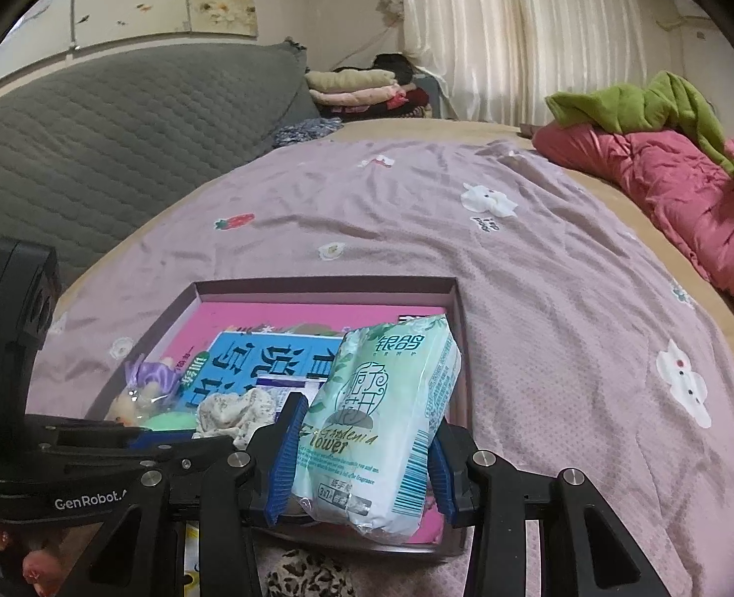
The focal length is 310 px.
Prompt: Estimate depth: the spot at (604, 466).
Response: From the lens, the spot at (604, 466) is about 0.136 metres away.

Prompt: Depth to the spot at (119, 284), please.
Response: Looking through the camera, the spot at (119, 284) is about 0.385 metres away.

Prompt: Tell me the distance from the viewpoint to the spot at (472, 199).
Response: The distance from the camera to the spot at (472, 199) is 0.448 metres.

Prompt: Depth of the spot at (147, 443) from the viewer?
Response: The estimated depth of the spot at (147, 443) from the camera is 0.118 metres.

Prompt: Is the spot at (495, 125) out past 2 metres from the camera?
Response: Nope.

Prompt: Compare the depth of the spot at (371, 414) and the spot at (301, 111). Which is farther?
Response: Depth comparison of the spot at (371, 414) and the spot at (301, 111): the farther is the spot at (301, 111).

